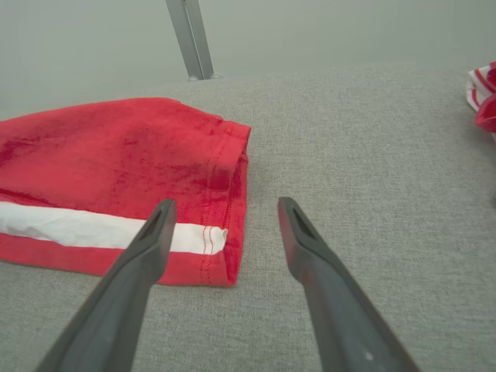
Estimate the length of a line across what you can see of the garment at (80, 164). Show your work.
Real size ≈ 12.5 cm
Edge pixels: (65, 270), (89, 104)
Size in pixels = sqrt((89 - 65)^2 + (270 - 104)^2) = 168 px
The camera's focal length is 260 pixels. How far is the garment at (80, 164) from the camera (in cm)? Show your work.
Distance from the camera = focal length * real size / size in pixels = 260 * 12.5 / 168 = 19.3 cm
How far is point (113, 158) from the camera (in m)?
0.183
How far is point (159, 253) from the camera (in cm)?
8.6
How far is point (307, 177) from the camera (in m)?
0.207
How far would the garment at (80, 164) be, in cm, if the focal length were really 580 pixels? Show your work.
Distance from the camera = focal length * real size / size in pixels = 580 * 12.5 / 168 = 43.2 cm
